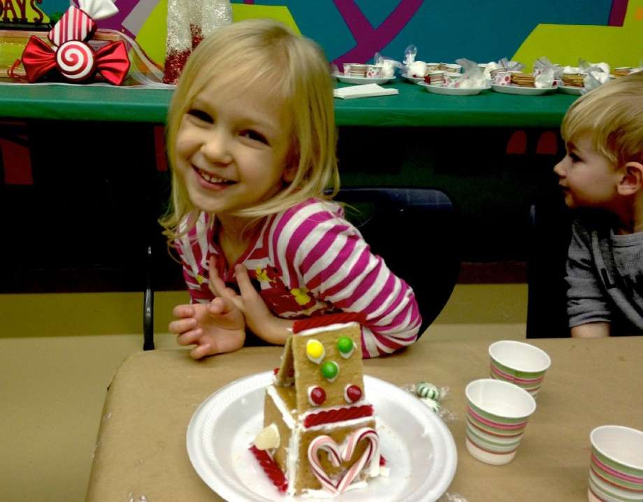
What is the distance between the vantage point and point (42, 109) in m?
1.90

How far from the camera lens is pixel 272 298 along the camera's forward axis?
3.89 ft

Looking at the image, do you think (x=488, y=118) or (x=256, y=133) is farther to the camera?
(x=488, y=118)

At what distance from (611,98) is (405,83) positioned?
1.39 meters

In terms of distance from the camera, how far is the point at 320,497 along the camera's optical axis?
699 millimetres

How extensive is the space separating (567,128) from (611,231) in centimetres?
26

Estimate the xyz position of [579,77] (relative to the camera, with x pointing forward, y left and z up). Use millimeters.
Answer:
(2600, -1094, 735)

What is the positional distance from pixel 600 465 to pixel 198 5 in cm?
210

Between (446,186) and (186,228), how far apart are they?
6.92 feet

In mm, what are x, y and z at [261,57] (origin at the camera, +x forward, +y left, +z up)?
(1027, 101, 324)

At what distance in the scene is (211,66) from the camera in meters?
1.03

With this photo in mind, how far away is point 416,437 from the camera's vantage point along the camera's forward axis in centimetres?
79

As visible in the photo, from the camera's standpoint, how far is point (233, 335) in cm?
101

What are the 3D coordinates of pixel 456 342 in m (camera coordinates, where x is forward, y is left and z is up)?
(1.03, -0.23, -0.15)

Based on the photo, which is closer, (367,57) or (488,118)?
(488,118)

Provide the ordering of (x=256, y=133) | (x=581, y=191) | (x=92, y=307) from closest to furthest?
1. (x=256, y=133)
2. (x=581, y=191)
3. (x=92, y=307)

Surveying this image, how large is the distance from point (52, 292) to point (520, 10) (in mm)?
2515

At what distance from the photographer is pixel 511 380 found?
0.84 m

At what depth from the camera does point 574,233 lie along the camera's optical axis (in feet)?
4.66

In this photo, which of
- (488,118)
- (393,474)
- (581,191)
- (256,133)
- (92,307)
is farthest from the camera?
(92,307)

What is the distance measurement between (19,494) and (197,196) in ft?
3.72

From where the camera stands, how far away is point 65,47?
83.6 inches

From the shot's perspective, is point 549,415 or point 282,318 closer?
point 549,415
